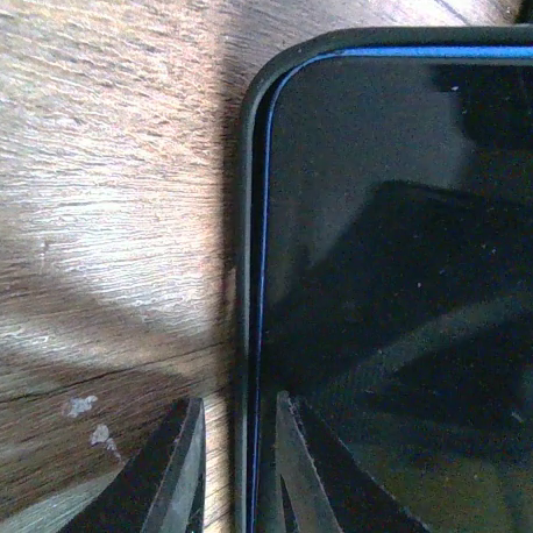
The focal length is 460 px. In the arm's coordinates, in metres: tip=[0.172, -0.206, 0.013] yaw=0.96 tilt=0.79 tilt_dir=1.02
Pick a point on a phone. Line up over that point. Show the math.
Phone: at (423, 258)
Where the gripper would land: (211, 404)
Error right in the image ≈ 0.029 m
Error up in the image ≈ 0.035 m
Image right, in the arm's axes = (cos(yaw), sin(yaw)) = (cos(0.96), sin(0.96)) = (0.574, 0.819)
Image up, in the arm's axes = (-sin(yaw), cos(yaw)) = (-0.819, 0.574)
Move = error right · image right + error up · image up = 0.029 · (0.574, 0.819) + 0.035 · (-0.819, 0.574) = (-0.012, 0.044) m
New position = tip + move = (0.172, -0.206) + (-0.012, 0.044) = (0.160, -0.162) m
Distance to move = √((-0.012)² + 0.044²) = 0.046 m
Already lined up (within 0.02 m)? 0.046 ≥ 0.02, so no
